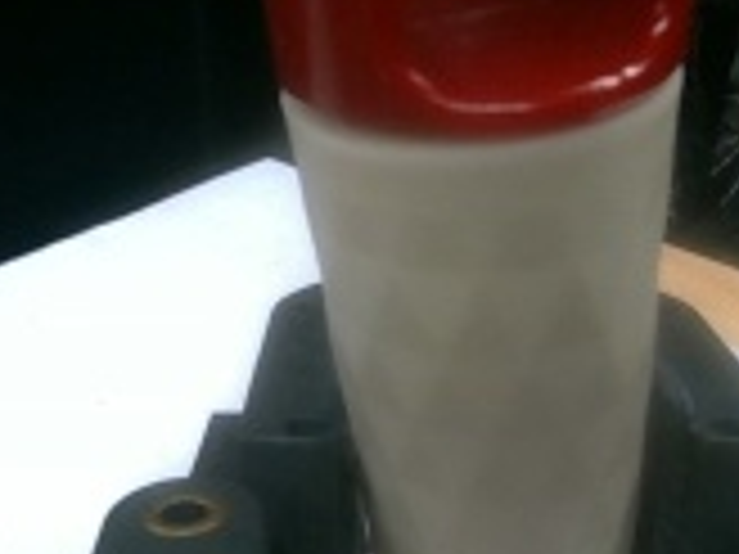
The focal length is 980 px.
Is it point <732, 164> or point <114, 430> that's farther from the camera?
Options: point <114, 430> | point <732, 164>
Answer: point <732, 164>
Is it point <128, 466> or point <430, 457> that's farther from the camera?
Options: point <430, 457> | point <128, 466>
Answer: point <128, 466>
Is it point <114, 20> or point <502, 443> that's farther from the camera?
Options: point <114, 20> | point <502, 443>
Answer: point <114, 20>
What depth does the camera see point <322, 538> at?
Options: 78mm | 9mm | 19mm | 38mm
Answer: 78mm
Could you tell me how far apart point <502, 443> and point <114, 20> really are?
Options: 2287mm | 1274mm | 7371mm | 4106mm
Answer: 1274mm
